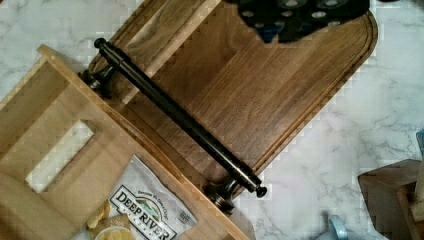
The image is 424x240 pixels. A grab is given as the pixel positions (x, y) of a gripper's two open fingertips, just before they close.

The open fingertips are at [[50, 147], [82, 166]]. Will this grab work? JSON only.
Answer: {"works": true}

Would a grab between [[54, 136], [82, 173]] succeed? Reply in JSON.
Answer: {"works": true}

